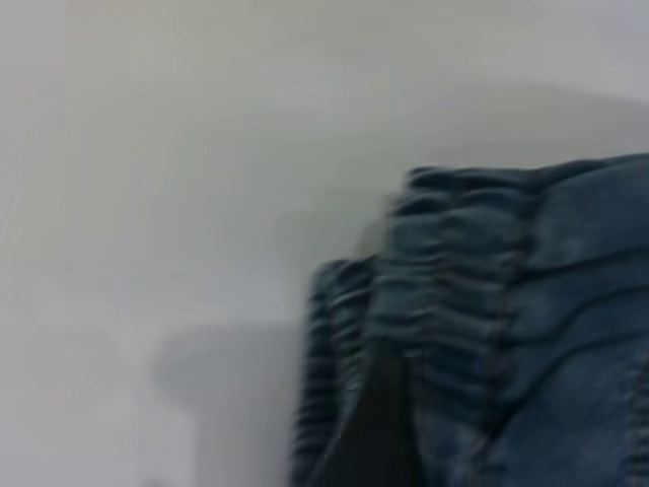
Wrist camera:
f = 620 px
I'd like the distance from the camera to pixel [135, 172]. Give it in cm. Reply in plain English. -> The range from the camera to pixel [135, 172] is 23.3 cm.
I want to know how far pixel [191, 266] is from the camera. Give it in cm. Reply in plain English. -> Pixel [191, 266] has a depth from the camera of 22.4 cm.
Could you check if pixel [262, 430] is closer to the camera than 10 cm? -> no
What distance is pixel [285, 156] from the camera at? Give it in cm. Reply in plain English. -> The scene depth at pixel [285, 156] is 24.0 cm.
